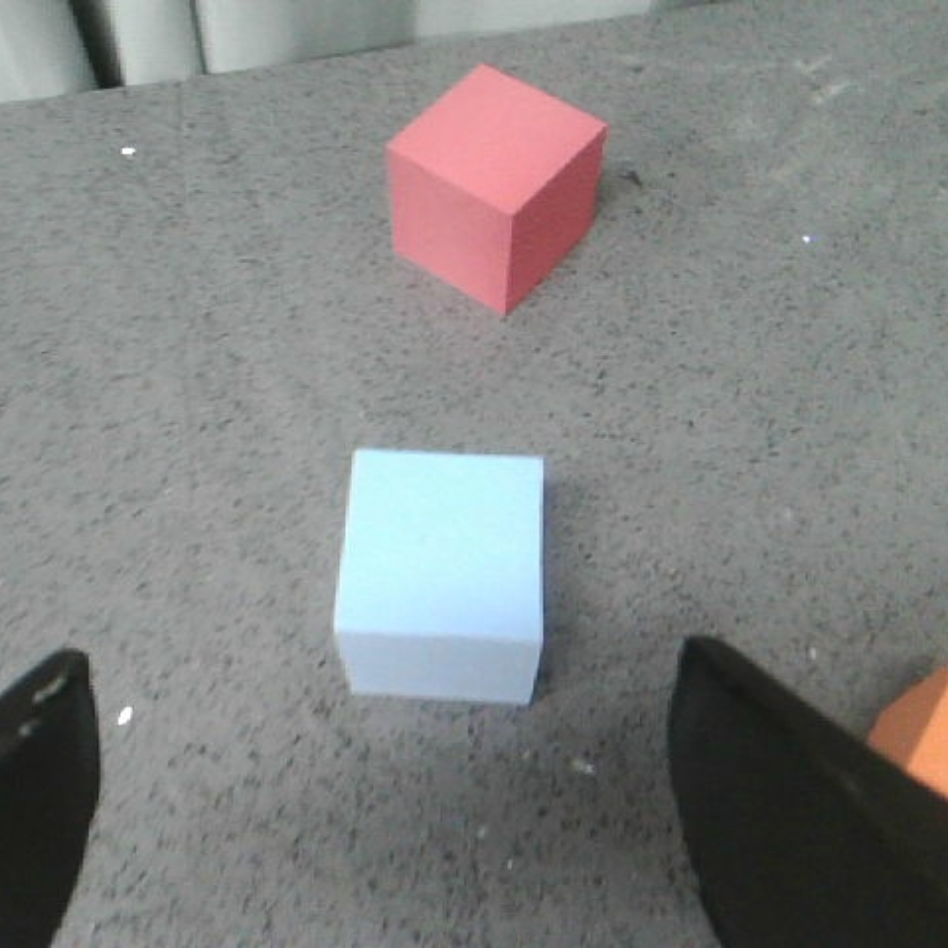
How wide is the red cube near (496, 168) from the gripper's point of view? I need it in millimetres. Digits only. 88
